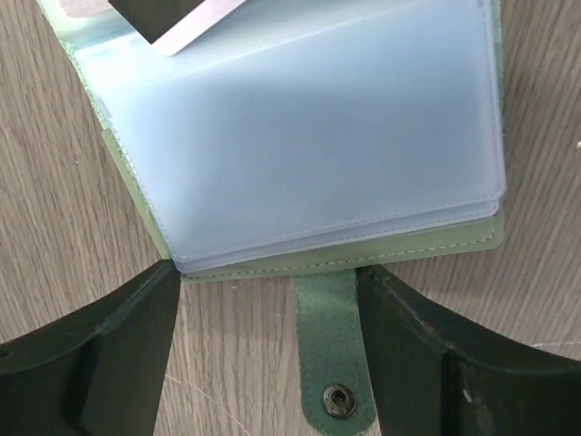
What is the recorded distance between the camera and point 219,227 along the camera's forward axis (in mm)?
131

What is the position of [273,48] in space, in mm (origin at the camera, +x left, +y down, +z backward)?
(4, -38, -103)

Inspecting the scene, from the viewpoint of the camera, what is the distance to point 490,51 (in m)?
0.102

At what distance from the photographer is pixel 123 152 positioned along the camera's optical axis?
0.398 ft

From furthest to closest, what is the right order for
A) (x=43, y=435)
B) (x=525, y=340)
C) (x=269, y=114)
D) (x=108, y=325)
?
(x=525, y=340)
(x=269, y=114)
(x=108, y=325)
(x=43, y=435)

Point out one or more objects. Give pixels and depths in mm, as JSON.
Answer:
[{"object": "card holder", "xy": [309, 146], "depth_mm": 115}]

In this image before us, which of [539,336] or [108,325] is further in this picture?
[539,336]

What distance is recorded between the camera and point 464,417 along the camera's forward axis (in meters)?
0.068

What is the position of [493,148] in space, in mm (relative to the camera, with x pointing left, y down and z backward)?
(-50, -17, -114)

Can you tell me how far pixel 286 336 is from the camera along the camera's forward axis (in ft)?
0.557

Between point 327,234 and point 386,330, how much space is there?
3.1 cm

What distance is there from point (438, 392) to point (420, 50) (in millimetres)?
70

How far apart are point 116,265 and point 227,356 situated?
0.056 meters

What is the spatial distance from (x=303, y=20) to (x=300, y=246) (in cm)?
6.1

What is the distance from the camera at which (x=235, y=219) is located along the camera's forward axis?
129 mm

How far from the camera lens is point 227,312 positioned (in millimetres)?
165

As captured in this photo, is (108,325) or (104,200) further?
(104,200)

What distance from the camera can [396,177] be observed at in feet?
0.388
